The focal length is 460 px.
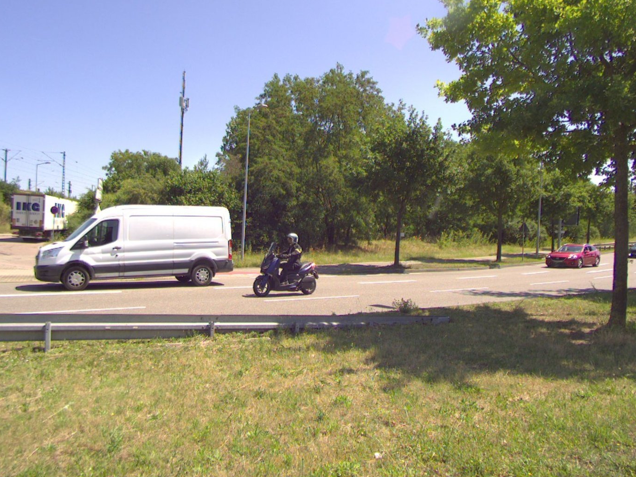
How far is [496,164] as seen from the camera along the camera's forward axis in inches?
1242

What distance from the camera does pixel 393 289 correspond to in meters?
14.0

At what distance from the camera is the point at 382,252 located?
1272 inches

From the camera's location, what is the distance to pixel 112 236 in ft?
42.3

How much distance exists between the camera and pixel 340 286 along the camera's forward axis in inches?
566

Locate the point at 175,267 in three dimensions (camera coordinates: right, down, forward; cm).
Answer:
(-446, 85, 1391)

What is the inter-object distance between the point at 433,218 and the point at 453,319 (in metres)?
44.5

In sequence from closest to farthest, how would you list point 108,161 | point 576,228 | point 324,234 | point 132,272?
point 132,272
point 324,234
point 108,161
point 576,228

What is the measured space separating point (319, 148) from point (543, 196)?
19.1 meters

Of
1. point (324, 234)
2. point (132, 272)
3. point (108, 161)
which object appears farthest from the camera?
point (108, 161)

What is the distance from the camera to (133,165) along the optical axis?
1950 inches

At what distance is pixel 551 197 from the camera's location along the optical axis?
39.0 m

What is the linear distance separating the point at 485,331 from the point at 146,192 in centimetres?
2598

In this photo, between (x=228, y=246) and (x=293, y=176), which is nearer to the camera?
(x=228, y=246)

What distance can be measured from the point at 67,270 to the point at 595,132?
1264cm

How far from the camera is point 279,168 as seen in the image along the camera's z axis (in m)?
32.5

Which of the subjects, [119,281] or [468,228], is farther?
[468,228]

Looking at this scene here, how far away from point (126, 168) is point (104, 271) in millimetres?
37171

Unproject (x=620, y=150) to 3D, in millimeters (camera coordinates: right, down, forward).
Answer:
(4808, -1347, 7783)

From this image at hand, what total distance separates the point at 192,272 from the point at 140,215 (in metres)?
2.38

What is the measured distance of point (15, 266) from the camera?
1736 centimetres

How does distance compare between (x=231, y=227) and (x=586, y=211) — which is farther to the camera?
(x=586, y=211)

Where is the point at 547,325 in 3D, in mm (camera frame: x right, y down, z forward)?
(3806, 1401, 8021)
